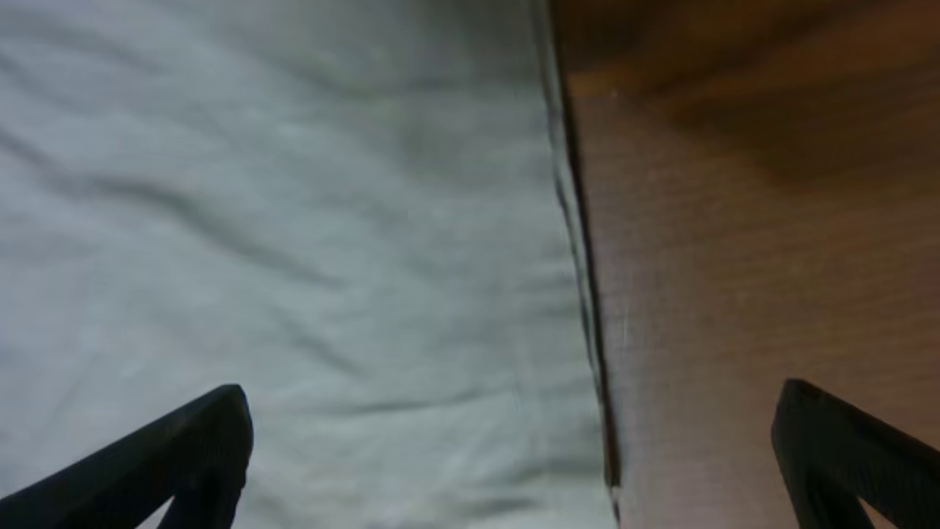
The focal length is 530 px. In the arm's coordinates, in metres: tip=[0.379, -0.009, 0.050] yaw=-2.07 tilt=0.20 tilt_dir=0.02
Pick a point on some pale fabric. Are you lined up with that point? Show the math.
Pale fabric: pixel (277, 162)
Spot straight below the gripper: (529, 302)
Error right in the image ≈ -0.071 m
Error up in the image ≈ 0.039 m
Image right, in the arm's axes = (cos(yaw), sin(yaw)) = (cos(-2.07), sin(-2.07)) = (-0.479, -0.878)
Image up, in the arm's axes = (-sin(yaw), cos(yaw)) = (0.878, -0.479)
Move = error right × image right + error up × image up = -0.071 × (-0.479, -0.878) + 0.039 × (0.878, -0.479) = (0.068, 0.044) m
Goal = tip + move = (0.379, -0.009) + (0.068, 0.044) = (0.447, 0.035) m
Distance to move = √(0.068² + 0.044²) = 0.081 m
Lined up (within 0.02 m)? 0.081 ≥ 0.02, so no
